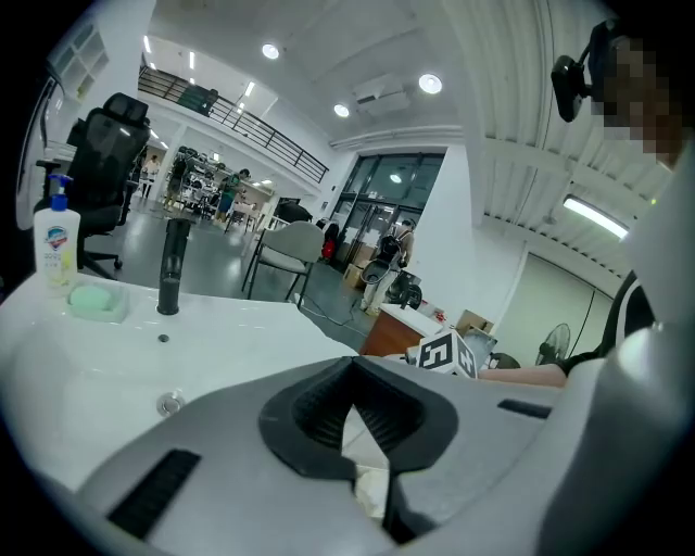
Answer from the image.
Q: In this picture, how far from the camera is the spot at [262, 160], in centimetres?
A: 456.3 cm.
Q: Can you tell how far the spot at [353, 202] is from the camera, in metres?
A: 5.556 m.
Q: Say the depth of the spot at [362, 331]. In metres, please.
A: 1.740 m.
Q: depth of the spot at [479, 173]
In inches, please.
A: 62.6 in.
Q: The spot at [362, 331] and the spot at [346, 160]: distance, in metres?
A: 6.741 m.
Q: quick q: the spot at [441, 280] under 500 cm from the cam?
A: Yes.
